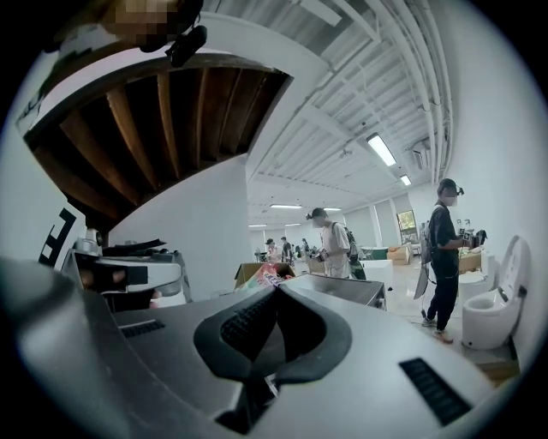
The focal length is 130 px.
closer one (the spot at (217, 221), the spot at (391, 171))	The spot at (217, 221)
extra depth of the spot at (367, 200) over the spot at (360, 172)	1.70 metres
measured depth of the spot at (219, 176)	1.75 metres
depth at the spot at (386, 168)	2.49 metres
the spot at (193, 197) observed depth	1.53 metres
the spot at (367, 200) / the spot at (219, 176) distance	5.46 metres
